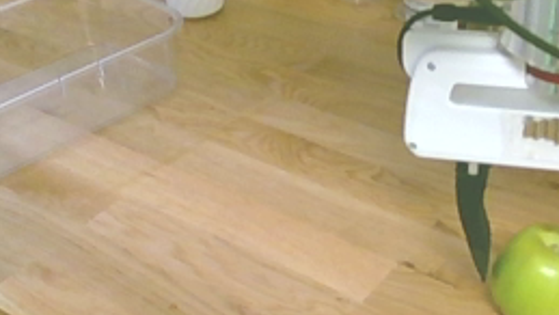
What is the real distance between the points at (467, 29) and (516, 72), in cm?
4.0
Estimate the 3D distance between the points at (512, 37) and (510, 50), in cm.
0.9
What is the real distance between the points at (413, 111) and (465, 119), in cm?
3.3
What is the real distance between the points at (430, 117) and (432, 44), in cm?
4.6
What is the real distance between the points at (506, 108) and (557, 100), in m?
0.031
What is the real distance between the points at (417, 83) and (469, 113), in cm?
3.7
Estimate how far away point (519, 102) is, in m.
0.511
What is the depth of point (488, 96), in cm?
51.3
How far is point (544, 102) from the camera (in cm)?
50.7
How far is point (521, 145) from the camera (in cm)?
52.3
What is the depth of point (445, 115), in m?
0.524
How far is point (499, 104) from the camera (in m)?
0.512
